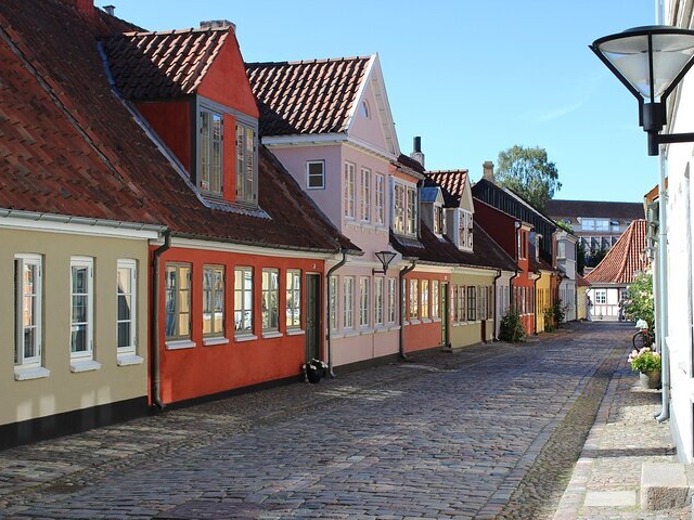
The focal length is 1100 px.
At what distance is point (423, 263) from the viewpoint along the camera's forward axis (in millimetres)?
31824

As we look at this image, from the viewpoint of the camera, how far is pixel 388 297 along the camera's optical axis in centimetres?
2954

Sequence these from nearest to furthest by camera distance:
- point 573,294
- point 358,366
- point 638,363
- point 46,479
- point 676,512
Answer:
point 676,512 < point 46,479 < point 638,363 < point 358,366 < point 573,294

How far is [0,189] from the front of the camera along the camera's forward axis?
39.1 feet

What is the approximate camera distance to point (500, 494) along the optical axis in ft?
31.5

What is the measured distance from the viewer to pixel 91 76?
18.6 m

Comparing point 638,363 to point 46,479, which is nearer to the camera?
point 46,479

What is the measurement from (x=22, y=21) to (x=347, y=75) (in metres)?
10.1

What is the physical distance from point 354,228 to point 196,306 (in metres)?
8.95

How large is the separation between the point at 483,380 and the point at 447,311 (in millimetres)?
13934

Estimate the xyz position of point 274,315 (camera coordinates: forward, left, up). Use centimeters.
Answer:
(2105, 137, -106)

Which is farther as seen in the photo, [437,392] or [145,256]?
[437,392]

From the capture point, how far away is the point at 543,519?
8.60 m

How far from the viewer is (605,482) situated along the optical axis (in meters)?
10.1

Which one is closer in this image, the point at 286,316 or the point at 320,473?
the point at 320,473

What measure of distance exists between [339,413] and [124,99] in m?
6.90

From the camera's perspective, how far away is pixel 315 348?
23.5 meters

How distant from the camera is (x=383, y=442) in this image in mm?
12981

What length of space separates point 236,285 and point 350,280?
7426mm

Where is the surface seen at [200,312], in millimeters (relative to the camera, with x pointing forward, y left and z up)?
(17492, 2325, -832)

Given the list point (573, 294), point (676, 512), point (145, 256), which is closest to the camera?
point (676, 512)

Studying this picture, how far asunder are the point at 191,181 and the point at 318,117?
23.2 feet

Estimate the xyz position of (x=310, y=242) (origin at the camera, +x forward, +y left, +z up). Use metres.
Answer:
(21.98, 0.72, 0.36)
